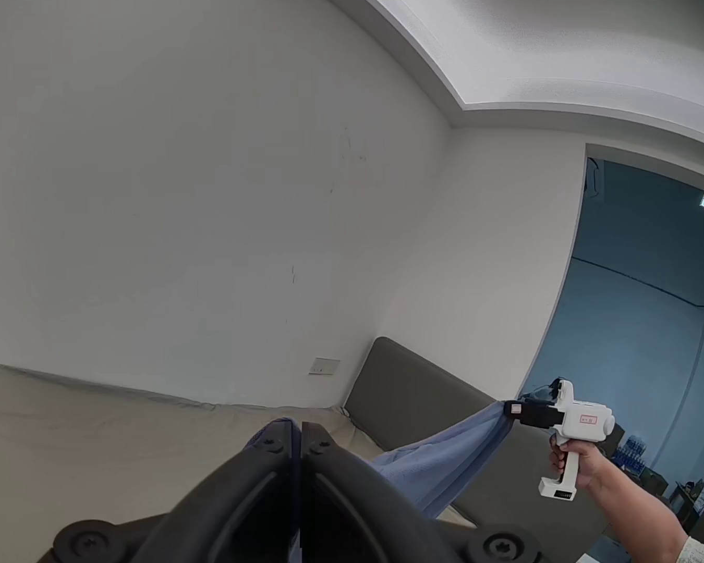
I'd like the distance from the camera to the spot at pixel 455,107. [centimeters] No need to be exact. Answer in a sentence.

The spot at pixel 455,107 sits 148 cm from the camera.

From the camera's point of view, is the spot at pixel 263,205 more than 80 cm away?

Yes.

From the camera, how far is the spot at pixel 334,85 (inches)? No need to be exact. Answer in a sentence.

The camera is separated from the spot at pixel 334,85 by 43 in.

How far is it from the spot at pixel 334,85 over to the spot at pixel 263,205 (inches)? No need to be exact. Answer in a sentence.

The direct distance between the spot at pixel 334,85 and the spot at pixel 263,205 works out to 24 in.

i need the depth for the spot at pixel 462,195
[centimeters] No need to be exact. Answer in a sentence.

The spot at pixel 462,195 lies at roughly 155 cm from the camera.

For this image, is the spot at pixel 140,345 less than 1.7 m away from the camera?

Yes.

